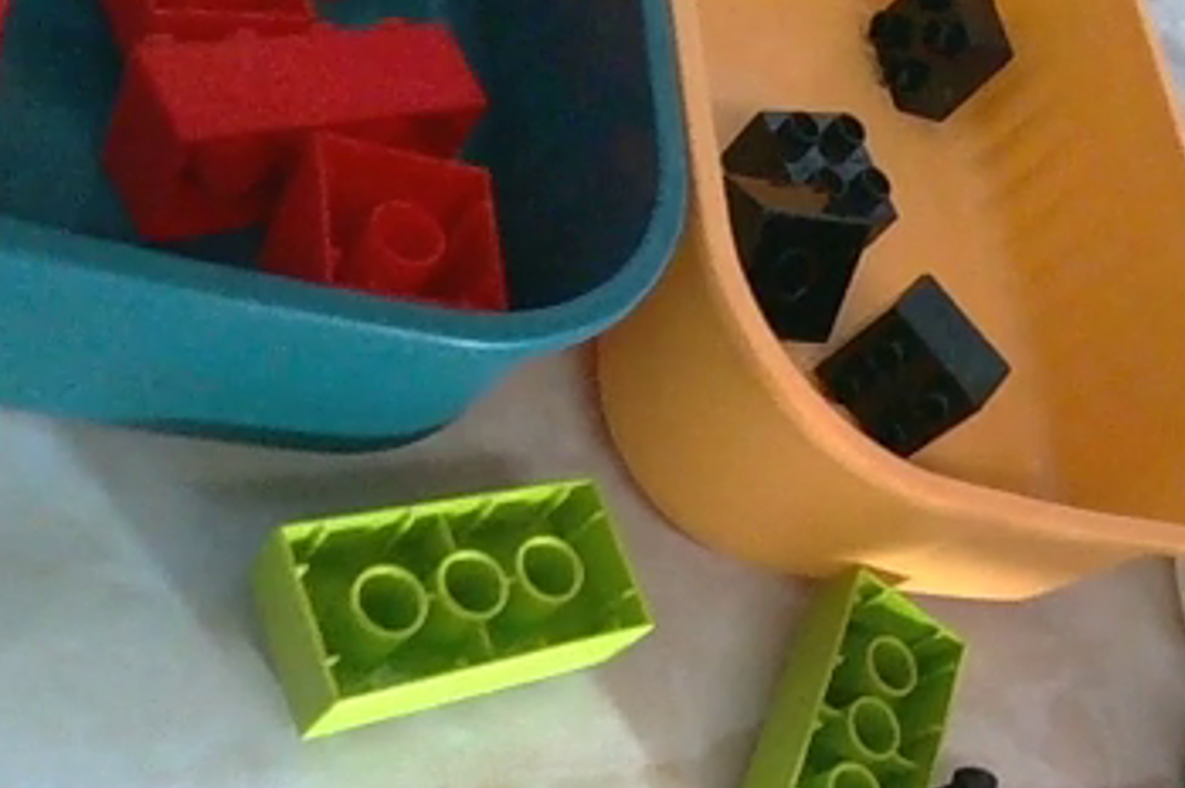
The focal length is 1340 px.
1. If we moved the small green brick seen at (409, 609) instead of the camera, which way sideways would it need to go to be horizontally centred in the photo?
Right.
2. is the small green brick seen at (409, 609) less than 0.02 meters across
No.
